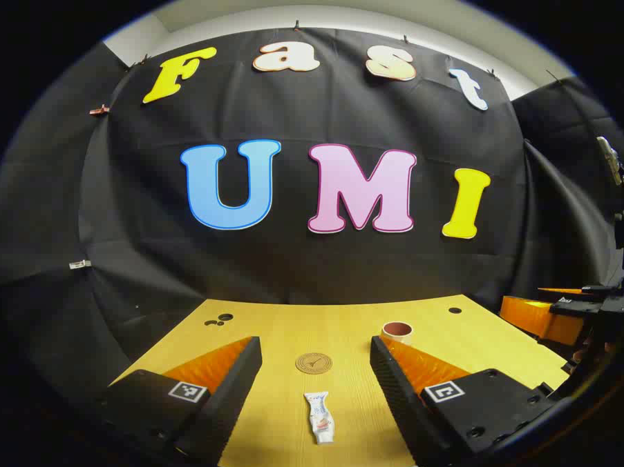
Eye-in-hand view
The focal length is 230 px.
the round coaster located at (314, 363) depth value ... 44.9 cm
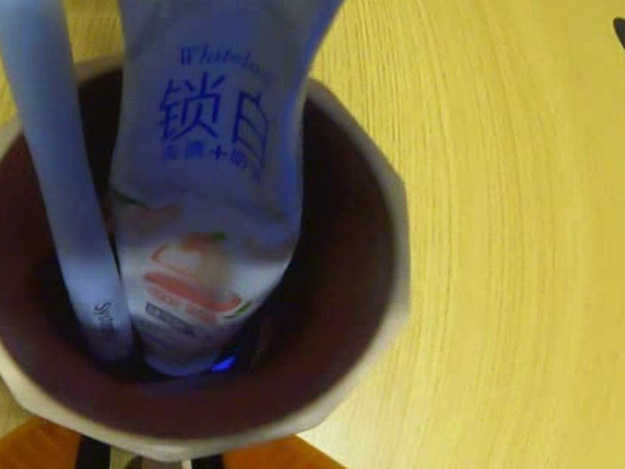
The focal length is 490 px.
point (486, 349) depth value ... 19.6 cm
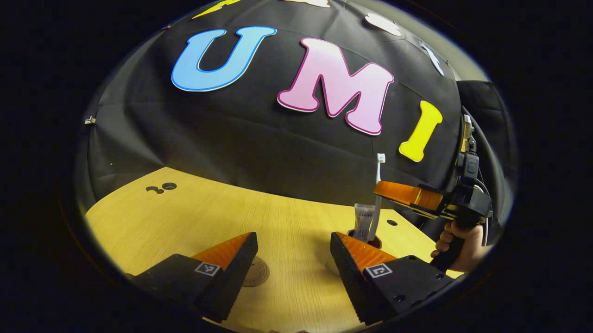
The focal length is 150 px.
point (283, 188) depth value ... 53.3 cm
